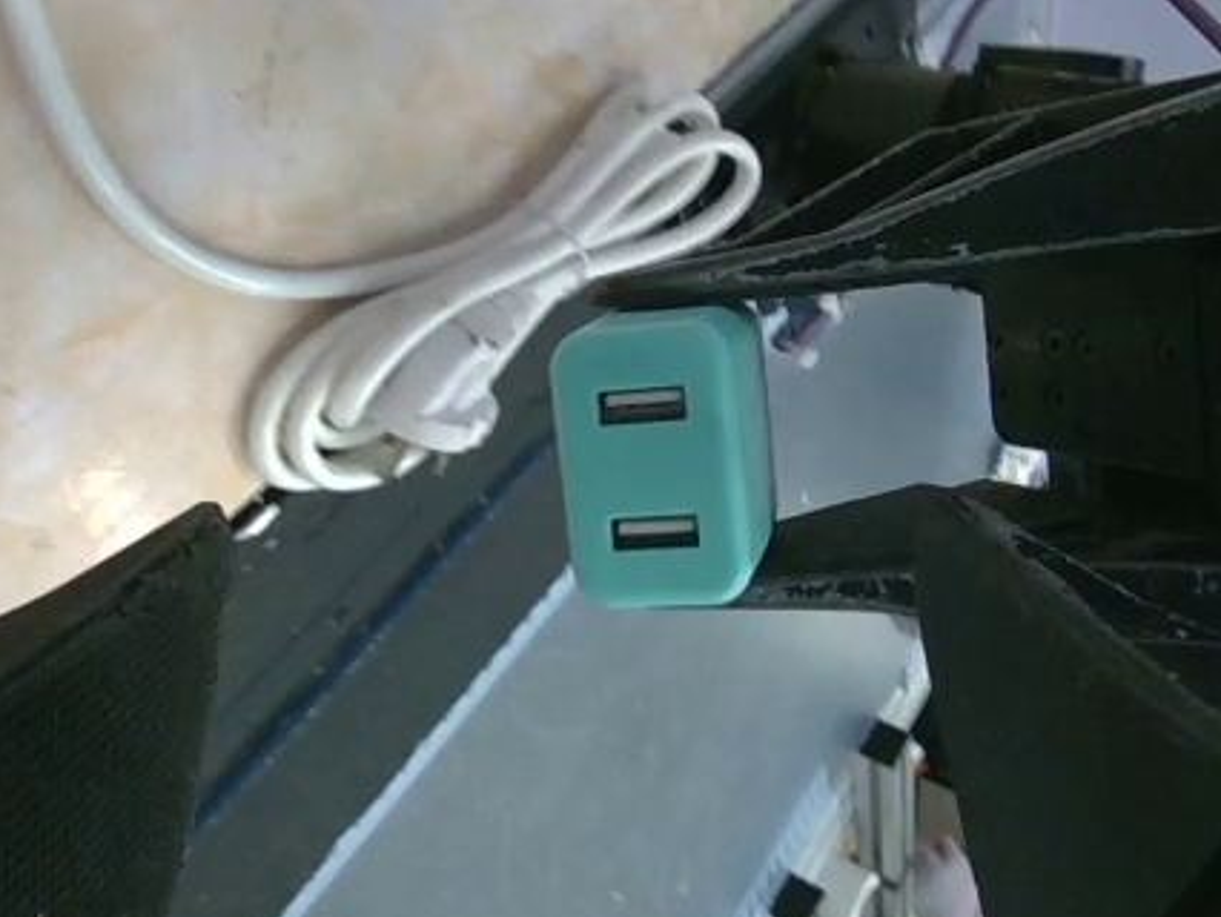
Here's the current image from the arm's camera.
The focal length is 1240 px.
Q: Does the teal plug measure wider than 6 centimeters across?
A: no
Q: What's the distance to the teal plug from the camera position (cm)?
A: roughly 17.1 centimeters
